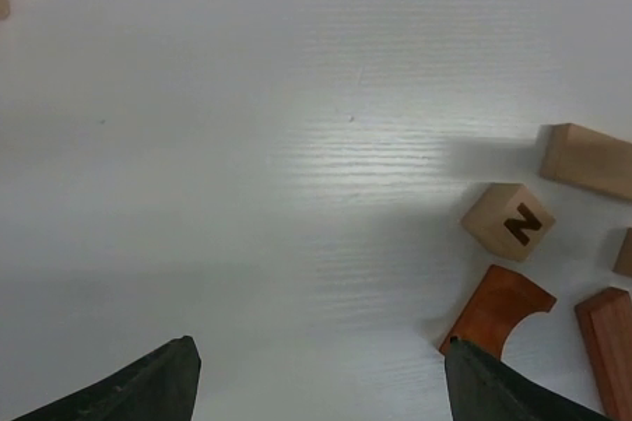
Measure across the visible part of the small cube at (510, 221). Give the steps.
Real size ≈ 3.9 cm
Edges: (481, 197), (537, 244)
Size in pixels = sqrt((537 - 481)^2 + (244 - 197)^2) = 73 px
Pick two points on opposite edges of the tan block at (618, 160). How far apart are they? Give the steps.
Real size ≈ 3.0 cm
Edges: (609, 194), (623, 142)
Size in pixels = sqrt((623 - 609)^2 + (194 - 142)^2) = 54 px
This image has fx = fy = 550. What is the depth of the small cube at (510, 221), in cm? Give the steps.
Distance from the camera = focal length * real size / size in pixels = 550 * 3.9 / 73 = 29.4 cm
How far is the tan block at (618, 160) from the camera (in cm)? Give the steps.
Distance from the camera = focal length * real size / size in pixels = 550 * 3.0 / 54 = 30.6 cm
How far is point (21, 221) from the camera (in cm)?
25.1
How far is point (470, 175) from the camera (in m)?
0.302
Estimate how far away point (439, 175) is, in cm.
29.7
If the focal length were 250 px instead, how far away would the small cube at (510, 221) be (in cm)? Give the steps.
Distance from the camera = focal length * real size / size in pixels = 250 * 3.9 / 73 = 13.4 cm
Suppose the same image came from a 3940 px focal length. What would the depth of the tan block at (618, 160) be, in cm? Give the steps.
Distance from the camera = focal length * real size / size in pixels = 3940 * 3.0 / 54 = 218.9 cm
